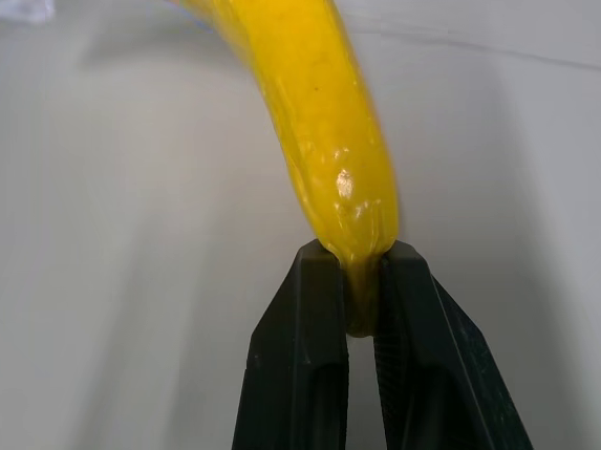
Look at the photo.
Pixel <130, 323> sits 104 mm from the camera.
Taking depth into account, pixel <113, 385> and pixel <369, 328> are 61 mm apart.
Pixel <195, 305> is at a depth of 105 mm.
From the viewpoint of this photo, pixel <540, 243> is 118 mm away.
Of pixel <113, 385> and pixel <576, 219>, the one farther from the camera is pixel <576, 219>.
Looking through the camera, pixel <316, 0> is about 86 mm away.
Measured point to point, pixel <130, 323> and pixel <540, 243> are 115 mm apart.
